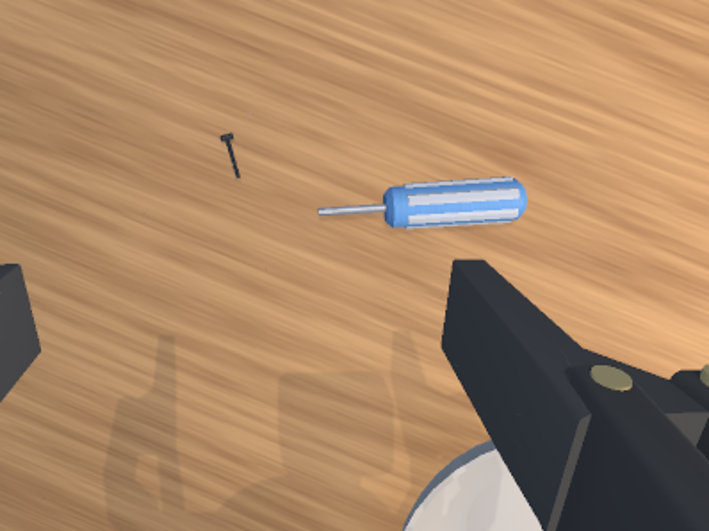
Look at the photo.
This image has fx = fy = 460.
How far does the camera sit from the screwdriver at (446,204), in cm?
23.2 cm
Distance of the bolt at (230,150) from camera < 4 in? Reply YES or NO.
NO
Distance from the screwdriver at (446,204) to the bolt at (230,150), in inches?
4.5 in
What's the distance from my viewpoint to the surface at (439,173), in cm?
25.0 cm
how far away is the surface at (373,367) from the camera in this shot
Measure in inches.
10.6 in
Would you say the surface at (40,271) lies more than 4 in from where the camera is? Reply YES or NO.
YES
